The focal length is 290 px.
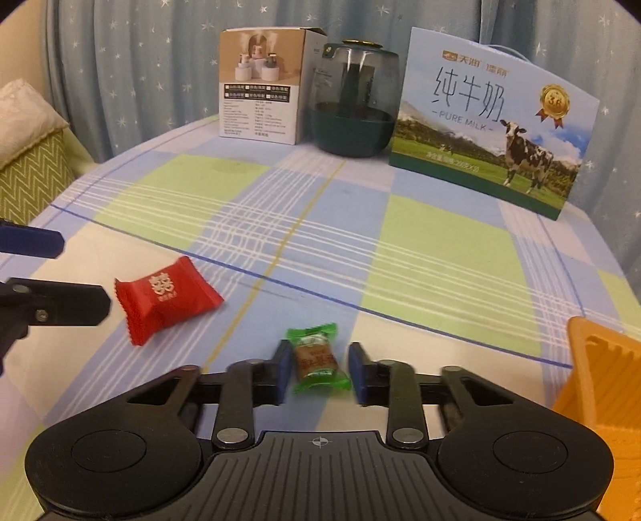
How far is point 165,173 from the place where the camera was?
333 millimetres

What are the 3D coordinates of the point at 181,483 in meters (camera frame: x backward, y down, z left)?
(-0.040, 0.037, 0.025)

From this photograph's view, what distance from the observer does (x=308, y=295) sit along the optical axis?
0.21m

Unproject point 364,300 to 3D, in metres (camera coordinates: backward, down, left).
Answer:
(-0.208, 0.016, -0.031)

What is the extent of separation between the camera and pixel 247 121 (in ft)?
1.34

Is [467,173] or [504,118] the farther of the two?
[467,173]

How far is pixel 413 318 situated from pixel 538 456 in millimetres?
159

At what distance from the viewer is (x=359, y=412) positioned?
14.9 centimetres

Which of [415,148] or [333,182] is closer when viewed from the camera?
[333,182]

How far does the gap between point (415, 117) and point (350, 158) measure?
4.24 inches

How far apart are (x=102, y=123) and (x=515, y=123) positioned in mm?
1249

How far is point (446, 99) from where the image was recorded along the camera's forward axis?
12.03 inches

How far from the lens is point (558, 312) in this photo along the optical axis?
0.21m

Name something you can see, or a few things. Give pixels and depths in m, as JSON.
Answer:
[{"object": "green sweet", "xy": [317, 357], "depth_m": 0.141}]

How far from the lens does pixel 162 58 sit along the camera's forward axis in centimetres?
56.1

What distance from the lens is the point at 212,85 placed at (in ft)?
2.02

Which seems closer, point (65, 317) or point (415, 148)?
point (65, 317)

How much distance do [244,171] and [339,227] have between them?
0.15m
